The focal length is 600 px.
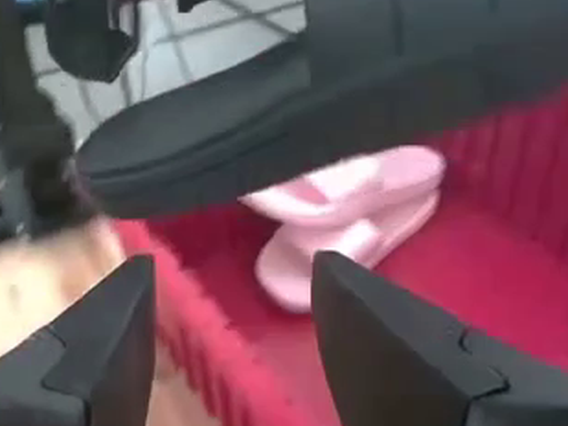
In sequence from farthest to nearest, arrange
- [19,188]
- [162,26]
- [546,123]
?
[162,26] → [19,188] → [546,123]

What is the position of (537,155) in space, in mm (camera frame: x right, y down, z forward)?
(249, -60, 646)

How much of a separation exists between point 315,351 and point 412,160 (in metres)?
0.253

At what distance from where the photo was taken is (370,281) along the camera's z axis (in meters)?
0.096

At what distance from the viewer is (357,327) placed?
9.0 centimetres

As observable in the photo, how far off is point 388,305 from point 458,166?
679 millimetres

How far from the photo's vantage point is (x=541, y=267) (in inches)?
26.74

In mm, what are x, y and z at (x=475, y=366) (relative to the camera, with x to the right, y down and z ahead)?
(20, 16, 70)

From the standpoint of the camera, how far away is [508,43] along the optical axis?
0.164m

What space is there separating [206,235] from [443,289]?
255mm

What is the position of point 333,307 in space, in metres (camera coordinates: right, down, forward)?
(0.007, 0.015, 0.100)

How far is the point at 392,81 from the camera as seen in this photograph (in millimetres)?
168

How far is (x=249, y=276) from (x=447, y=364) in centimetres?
61.0

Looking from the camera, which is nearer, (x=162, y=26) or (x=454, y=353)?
(x=454, y=353)

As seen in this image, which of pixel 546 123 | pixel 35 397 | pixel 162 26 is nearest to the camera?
pixel 35 397

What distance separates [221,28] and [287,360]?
2885mm

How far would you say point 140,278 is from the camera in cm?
9.2

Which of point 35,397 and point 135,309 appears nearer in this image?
point 35,397

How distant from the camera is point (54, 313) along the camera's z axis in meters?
0.642

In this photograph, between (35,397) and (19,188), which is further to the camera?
(19,188)

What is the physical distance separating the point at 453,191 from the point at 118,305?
0.718 meters

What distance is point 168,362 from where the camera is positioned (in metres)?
0.598

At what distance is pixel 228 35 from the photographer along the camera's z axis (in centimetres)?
314.4
